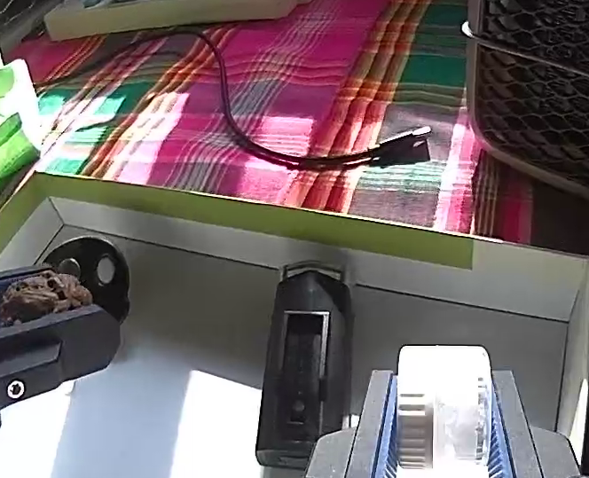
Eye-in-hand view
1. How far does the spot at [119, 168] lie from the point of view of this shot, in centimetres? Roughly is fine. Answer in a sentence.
The camera sees the spot at [119, 168] at a depth of 28 cm.
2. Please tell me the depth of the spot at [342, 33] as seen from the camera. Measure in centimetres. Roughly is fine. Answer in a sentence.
The distance from the camera to the spot at [342, 33] is 34 cm.
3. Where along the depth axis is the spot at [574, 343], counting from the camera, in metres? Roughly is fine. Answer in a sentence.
The spot at [574, 343] lies at roughly 0.14 m from the camera.
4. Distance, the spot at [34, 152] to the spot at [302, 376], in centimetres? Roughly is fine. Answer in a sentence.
Measured point to point, the spot at [34, 152] and the spot at [302, 376] are 25 cm apart.
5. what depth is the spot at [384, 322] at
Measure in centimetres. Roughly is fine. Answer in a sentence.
The spot at [384, 322] has a depth from the camera of 18 cm.
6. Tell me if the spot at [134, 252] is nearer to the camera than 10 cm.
no
